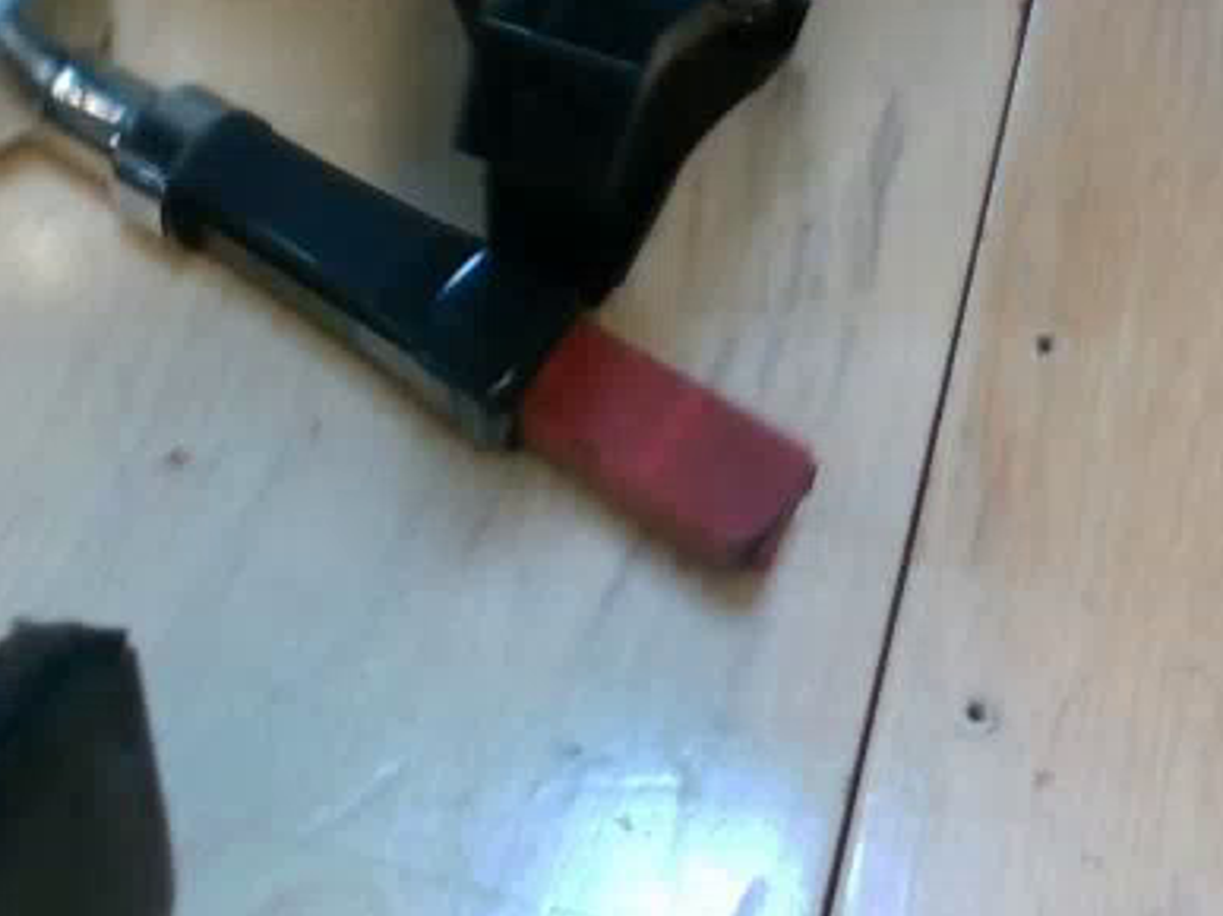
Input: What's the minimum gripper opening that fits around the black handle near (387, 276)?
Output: 2.4 cm.
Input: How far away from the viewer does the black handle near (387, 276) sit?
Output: 31.2 cm.
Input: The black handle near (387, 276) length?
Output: 7.2 cm.
